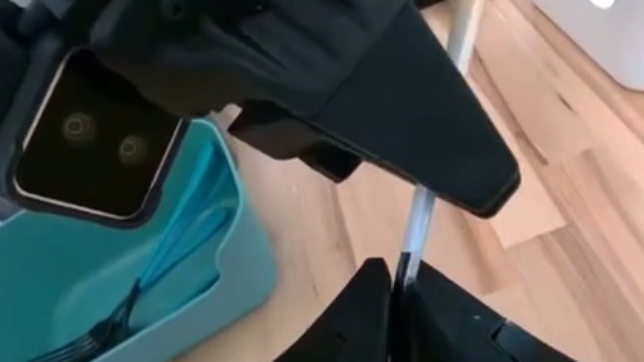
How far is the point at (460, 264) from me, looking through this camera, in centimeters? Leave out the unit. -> 30.5
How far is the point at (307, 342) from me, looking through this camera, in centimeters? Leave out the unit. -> 6.7
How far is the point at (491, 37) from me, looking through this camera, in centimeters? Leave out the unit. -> 44.5
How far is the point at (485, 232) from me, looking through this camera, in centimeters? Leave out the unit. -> 31.5
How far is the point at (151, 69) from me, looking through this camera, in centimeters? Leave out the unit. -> 10.4
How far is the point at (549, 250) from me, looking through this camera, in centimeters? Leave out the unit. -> 28.9
